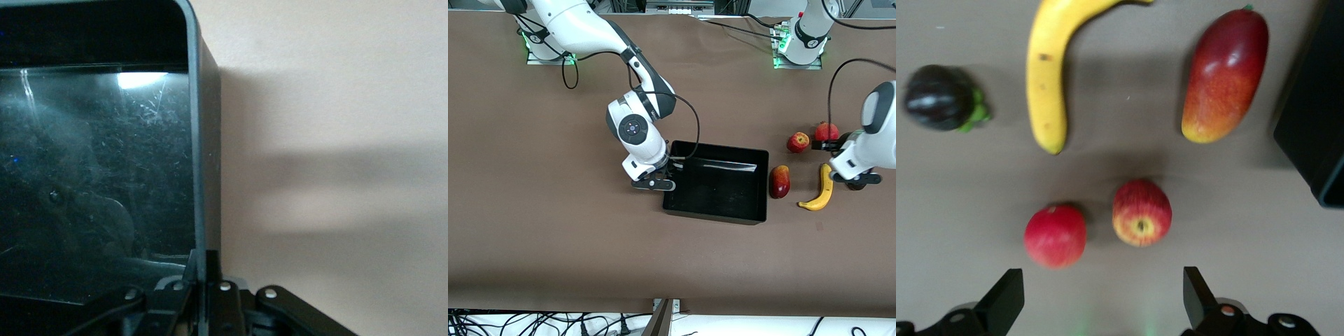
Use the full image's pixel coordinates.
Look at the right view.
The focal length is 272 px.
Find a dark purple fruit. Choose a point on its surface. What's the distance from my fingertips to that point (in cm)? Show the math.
Where the fingertips would meet: pixel (1104, 273), depth ≈ 16.4 cm
Dark purple fruit: pixel (938, 98), depth ≈ 24.5 cm
Forward = object depth - fingertip depth = 24.5 - 16.4 = 8.1 cm
Right of the fingertips ≈ -15.7 cm
Down from the fingertips ≈ -12.8 cm
Distance = sqrt(forward^2 + right^2 + down^2) = sqrt(8.1^2 + (-15.7)^2 + (-12.8)^2) = 21.8 cm
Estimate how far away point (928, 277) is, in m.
0.45
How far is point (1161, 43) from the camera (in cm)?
26.1
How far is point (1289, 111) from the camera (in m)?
0.26
